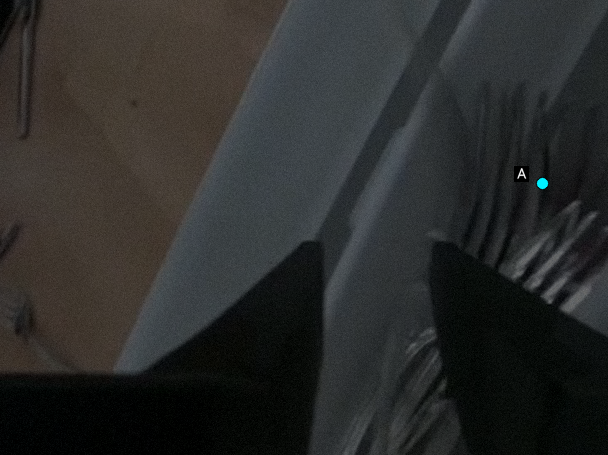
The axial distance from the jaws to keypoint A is 4.1 cm.
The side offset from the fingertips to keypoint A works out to 4.8 cm to the right.
